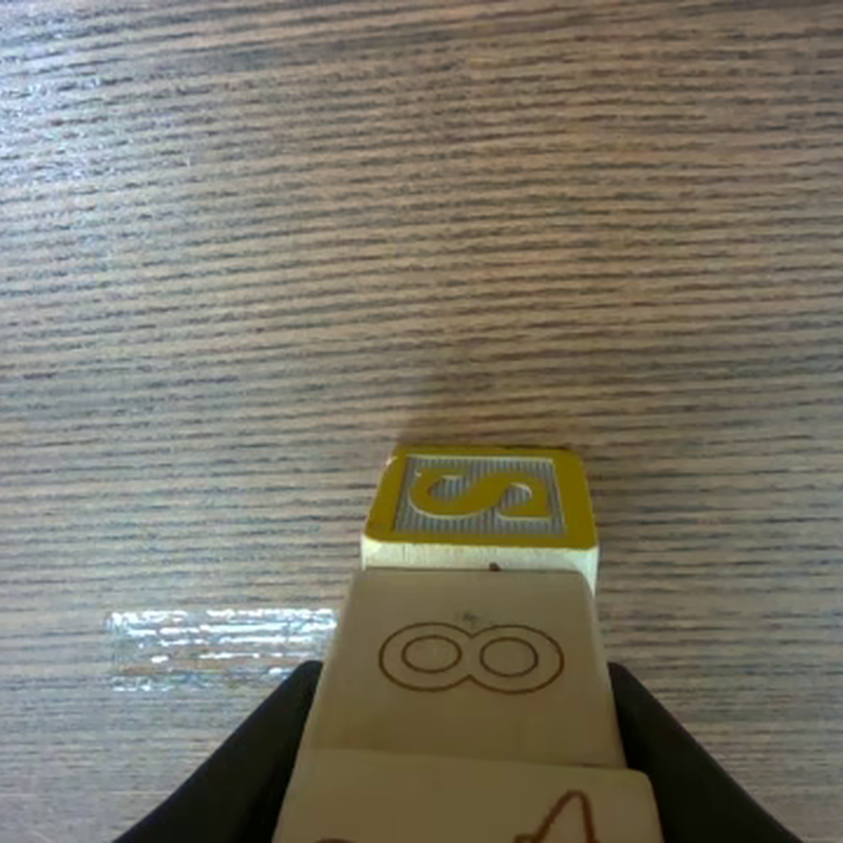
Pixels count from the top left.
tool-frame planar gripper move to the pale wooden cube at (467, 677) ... 1 mm right, 15 mm up
